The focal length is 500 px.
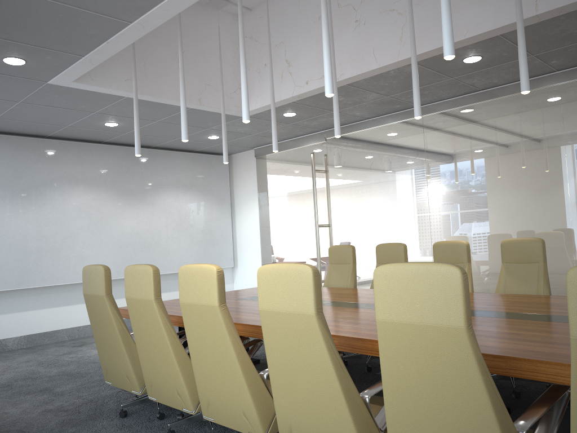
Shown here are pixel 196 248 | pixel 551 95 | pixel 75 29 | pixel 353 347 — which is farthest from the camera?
pixel 196 248

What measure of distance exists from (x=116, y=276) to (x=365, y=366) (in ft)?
17.3

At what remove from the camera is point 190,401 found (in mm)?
3708

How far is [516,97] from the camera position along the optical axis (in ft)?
22.7

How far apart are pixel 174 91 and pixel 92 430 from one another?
4.34 meters

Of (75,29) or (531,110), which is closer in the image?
(75,29)

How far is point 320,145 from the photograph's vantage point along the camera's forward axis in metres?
9.42

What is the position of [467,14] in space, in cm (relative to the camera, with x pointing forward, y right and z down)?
(515, 184, -208)

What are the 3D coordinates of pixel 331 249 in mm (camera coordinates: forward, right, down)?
(6968, 593, 460)

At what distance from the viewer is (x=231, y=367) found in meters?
3.20

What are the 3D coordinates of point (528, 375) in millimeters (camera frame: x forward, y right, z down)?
(2411, 1160, 765)

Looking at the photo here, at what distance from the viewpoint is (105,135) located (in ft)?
28.4

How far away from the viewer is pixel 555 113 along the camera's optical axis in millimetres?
6557

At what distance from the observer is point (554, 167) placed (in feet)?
21.6

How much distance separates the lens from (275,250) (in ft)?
33.9

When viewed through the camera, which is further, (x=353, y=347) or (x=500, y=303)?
(x=500, y=303)

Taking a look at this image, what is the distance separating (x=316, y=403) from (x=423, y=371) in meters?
0.77

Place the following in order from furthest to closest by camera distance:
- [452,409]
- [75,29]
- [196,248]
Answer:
1. [196,248]
2. [75,29]
3. [452,409]

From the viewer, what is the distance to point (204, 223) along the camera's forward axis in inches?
419

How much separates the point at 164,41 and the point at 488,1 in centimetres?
406

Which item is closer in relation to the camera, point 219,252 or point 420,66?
point 420,66

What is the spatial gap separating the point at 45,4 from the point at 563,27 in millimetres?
4825

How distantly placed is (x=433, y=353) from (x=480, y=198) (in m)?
5.66
